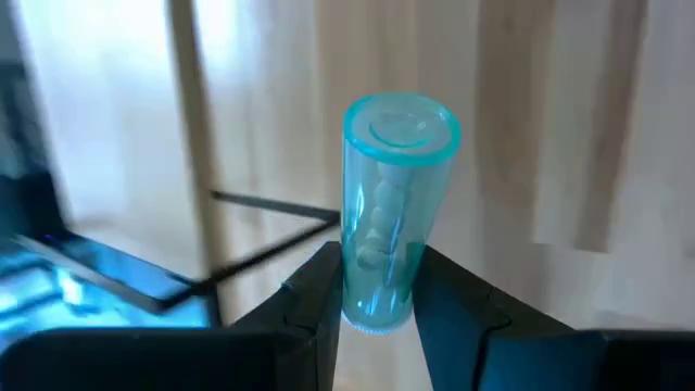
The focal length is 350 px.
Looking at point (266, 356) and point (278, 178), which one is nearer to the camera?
point (266, 356)

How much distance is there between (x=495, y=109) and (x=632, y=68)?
0.076m

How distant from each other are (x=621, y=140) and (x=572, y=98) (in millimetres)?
38

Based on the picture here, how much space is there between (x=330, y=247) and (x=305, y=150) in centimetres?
25.5

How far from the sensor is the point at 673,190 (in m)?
0.201

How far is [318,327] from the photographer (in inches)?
2.37

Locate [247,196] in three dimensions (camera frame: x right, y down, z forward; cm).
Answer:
(-11.9, -0.3, 40.9)

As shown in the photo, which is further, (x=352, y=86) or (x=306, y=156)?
(x=306, y=156)

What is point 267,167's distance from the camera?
37.9cm

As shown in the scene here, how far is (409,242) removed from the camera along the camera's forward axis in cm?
8.5

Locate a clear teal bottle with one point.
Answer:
(389, 206)

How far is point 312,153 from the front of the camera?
341 mm

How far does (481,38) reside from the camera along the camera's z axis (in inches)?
9.33

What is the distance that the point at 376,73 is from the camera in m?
0.285

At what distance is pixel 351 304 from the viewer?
103 millimetres

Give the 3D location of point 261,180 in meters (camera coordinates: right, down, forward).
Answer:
(-0.098, -0.020, 0.390)

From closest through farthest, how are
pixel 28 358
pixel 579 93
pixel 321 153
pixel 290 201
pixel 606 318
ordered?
pixel 28 358, pixel 579 93, pixel 606 318, pixel 321 153, pixel 290 201

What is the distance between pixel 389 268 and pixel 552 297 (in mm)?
219
